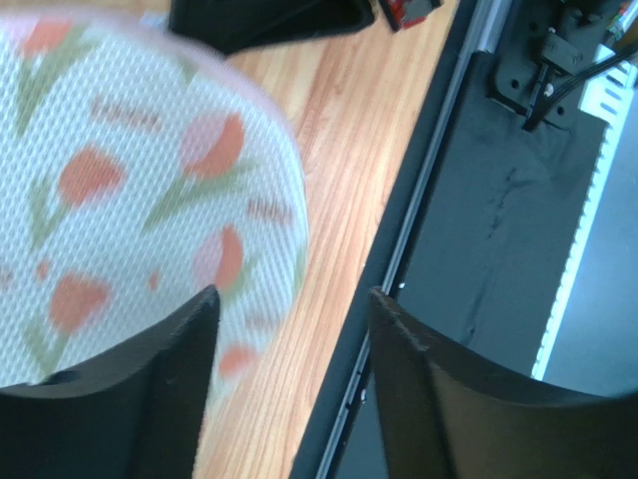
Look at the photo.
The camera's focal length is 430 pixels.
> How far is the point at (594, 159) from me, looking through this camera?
About 31.6cm
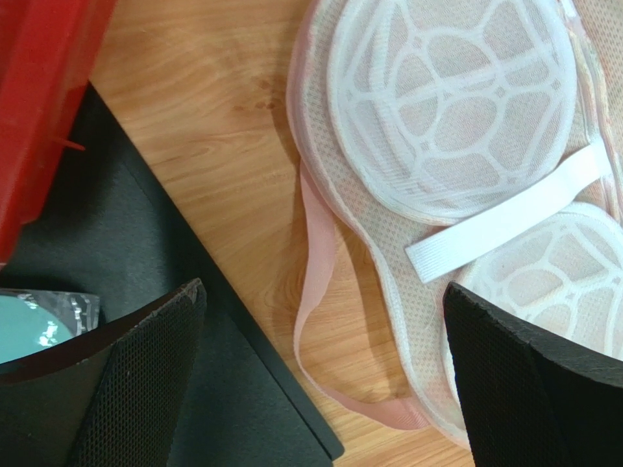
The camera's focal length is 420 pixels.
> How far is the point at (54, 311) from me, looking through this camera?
About 18.2cm
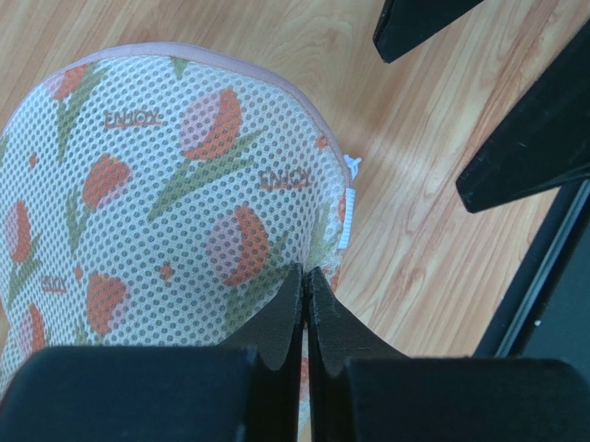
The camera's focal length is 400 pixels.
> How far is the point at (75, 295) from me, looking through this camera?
About 15.1cm
